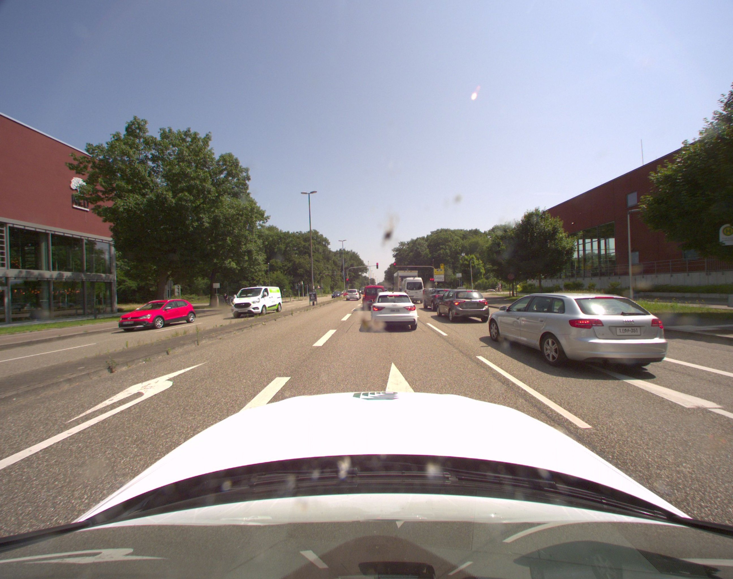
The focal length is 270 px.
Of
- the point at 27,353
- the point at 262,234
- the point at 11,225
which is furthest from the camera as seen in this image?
the point at 262,234

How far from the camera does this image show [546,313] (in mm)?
5629

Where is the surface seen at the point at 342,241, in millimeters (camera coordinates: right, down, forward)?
(-5213, -8265, 49717)

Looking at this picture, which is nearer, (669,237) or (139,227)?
(669,237)

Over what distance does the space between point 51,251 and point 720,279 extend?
49.4 meters

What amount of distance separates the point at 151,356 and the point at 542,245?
2688cm

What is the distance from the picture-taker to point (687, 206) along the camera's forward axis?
1015cm

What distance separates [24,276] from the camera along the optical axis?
19.6 meters

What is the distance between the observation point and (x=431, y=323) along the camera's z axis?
11781 millimetres

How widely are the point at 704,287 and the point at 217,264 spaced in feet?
134

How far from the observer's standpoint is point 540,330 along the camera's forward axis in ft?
18.8

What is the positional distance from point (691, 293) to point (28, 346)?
37701 millimetres

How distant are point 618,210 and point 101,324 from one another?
4509cm

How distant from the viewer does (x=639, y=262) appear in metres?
26.9

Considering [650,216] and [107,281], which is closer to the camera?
[650,216]

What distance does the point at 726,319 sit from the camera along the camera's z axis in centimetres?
1005

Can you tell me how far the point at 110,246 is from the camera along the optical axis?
26.3m

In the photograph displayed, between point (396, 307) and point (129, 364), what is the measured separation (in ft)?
23.6

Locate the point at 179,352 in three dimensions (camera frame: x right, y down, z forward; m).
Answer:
(-4.77, 1.58, 6.81)

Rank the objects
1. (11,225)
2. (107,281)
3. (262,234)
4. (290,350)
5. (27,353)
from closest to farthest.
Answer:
(290,350), (27,353), (11,225), (107,281), (262,234)

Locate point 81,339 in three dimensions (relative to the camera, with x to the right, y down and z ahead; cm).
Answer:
(-1232, 216, 1167)

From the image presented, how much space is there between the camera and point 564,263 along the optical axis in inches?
920

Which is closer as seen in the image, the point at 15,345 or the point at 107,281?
the point at 15,345
